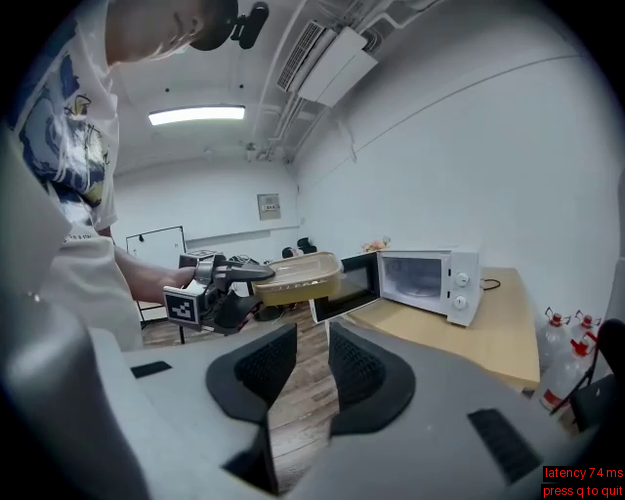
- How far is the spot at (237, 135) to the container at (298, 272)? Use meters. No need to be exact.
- 2.8 metres
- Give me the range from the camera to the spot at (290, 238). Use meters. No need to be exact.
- 2.9 metres
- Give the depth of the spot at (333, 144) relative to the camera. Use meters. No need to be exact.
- 1.8 metres
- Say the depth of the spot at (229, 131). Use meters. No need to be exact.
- 1.8 metres
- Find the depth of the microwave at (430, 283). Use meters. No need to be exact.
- 0.6 metres
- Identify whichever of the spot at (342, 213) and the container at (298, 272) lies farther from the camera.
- the spot at (342, 213)
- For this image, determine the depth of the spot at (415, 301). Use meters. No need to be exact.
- 0.5 metres
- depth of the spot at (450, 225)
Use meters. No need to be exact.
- 0.9 metres
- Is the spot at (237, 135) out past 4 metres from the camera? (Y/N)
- N
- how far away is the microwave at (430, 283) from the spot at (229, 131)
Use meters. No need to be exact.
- 3.0 metres
